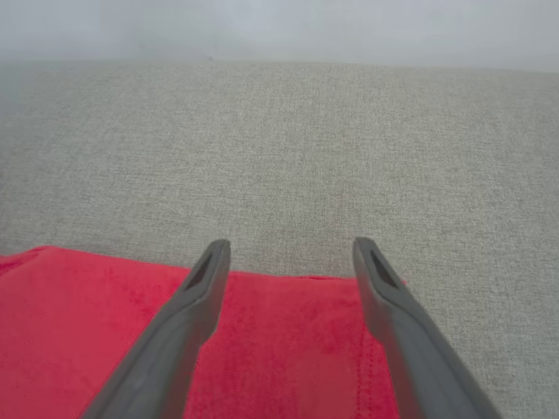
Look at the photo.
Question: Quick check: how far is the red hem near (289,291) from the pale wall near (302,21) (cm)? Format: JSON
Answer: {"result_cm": 35.7}

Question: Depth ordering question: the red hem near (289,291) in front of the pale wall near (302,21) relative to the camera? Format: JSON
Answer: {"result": true}

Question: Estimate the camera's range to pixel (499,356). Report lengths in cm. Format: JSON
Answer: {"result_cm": 13.5}

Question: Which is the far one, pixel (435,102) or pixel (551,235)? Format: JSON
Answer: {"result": "pixel (435,102)"}

